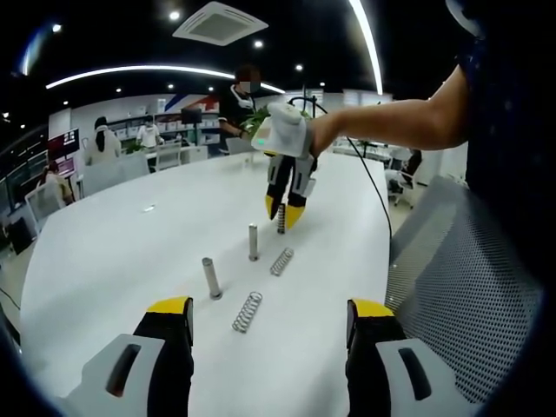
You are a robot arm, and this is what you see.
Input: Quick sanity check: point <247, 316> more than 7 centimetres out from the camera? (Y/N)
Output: Y
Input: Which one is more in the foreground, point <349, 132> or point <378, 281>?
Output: point <378, 281>
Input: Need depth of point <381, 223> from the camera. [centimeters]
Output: 39.9 centimetres
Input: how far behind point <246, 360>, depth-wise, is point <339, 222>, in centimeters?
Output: 26.5 centimetres
